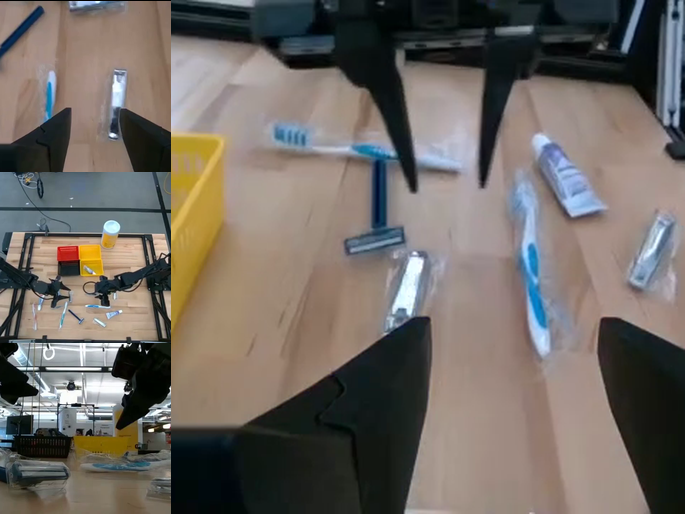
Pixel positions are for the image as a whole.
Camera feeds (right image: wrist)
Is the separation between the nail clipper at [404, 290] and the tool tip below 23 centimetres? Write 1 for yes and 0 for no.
1
